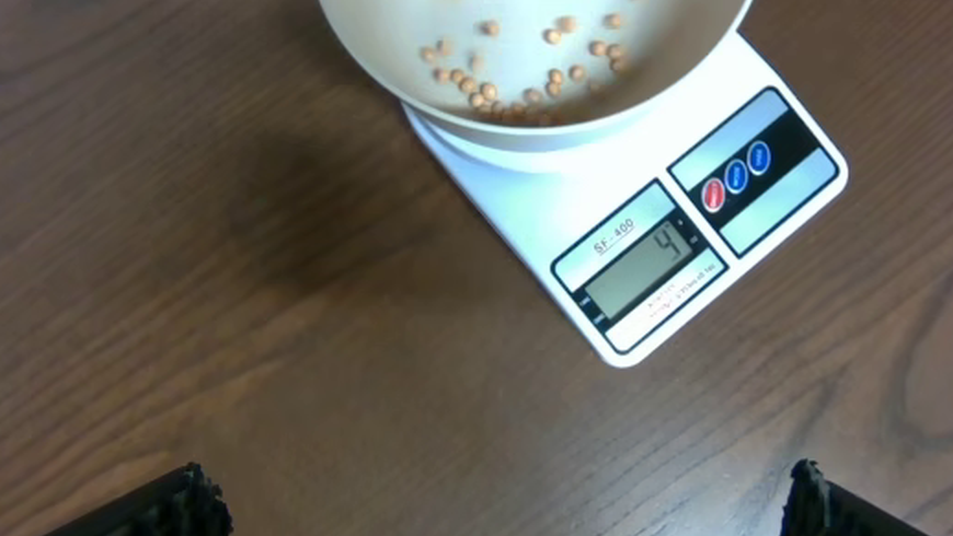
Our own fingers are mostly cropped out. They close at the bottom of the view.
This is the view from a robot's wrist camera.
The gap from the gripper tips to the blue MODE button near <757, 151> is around 9.9 inches.
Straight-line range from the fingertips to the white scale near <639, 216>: 8.4 inches.
